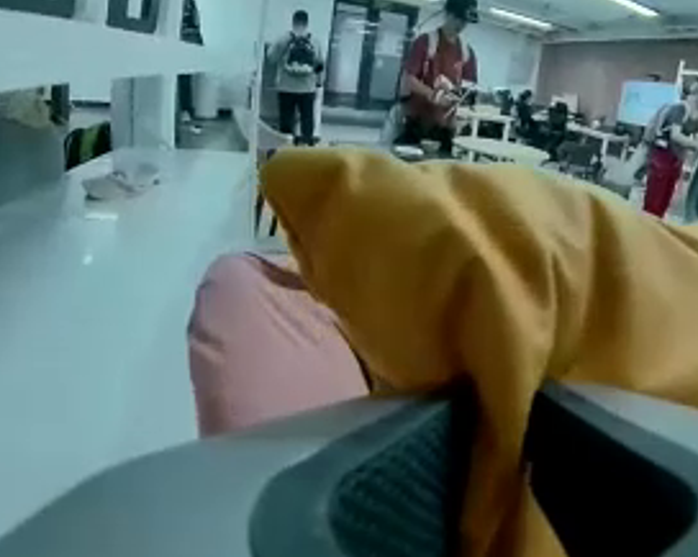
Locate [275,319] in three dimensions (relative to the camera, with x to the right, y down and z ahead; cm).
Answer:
(-5.1, 2.9, 29.0)

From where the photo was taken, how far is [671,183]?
234.0 centimetres

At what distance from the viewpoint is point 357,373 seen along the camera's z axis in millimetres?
313

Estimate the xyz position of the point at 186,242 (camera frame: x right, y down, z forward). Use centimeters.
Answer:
(-38.6, -7.4, 95.4)

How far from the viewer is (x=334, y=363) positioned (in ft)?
0.99

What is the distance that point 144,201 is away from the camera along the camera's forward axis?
110.5 cm

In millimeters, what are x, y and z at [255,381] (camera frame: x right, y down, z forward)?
(-60, 65, 263)

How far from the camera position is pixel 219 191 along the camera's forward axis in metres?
1.32

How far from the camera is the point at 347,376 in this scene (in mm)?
305

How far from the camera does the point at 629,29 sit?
310.3cm

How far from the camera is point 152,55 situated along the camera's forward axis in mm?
445

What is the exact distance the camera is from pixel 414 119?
210.9cm
